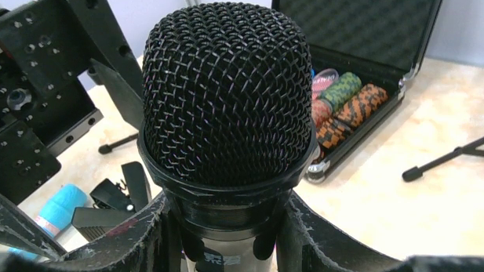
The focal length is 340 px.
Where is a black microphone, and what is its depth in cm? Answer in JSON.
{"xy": [227, 144], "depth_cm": 8.1}
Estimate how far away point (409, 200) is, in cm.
40.0
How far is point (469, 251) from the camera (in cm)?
34.3
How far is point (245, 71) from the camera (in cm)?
7.4
